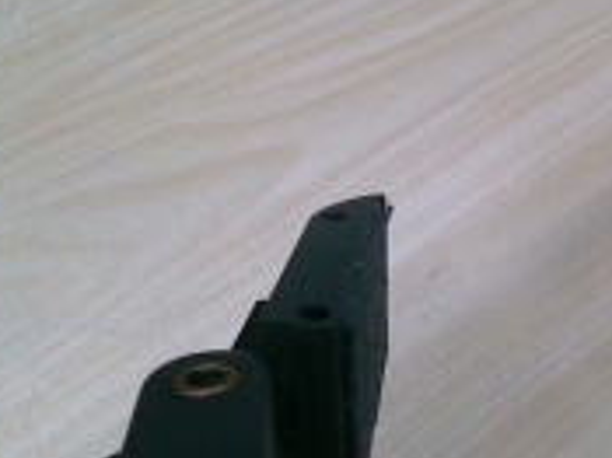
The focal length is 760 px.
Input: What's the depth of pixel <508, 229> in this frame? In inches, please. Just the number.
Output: 8.8
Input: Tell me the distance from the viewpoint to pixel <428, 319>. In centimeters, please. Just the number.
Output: 20.7
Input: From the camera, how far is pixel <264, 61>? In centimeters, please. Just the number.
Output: 26.3
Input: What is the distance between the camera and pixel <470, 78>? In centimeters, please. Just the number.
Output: 25.9
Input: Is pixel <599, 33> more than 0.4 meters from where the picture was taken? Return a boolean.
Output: False
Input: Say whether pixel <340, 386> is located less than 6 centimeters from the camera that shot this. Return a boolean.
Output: False
